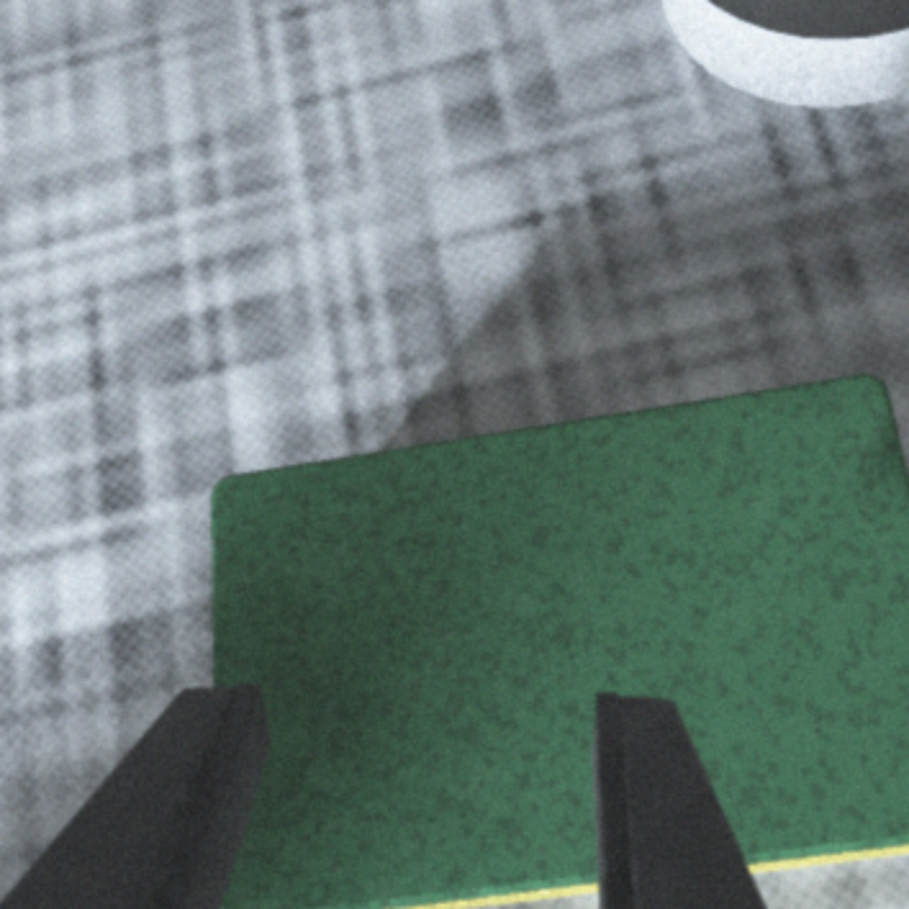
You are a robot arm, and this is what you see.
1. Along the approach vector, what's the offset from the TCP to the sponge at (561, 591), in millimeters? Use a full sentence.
The approach-axis offset between the TCP and the sponge at (561, 591) is 29 mm.
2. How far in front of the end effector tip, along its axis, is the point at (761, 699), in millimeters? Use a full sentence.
Moving straight along its axis, the tool tip reaches the level of the point at (761, 699) after 16 mm.
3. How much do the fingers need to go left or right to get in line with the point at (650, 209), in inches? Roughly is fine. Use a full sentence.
The side-to-side move that centers the gripper on the point at (650, 209) is 1 in right.
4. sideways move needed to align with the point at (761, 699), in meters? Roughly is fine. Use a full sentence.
Seen from the wrist camera, the point at (761, 699) is offset from the fingertips by 0.04 m right.
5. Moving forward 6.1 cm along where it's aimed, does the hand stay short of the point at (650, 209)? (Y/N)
Y.
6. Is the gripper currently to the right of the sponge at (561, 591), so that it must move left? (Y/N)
N.
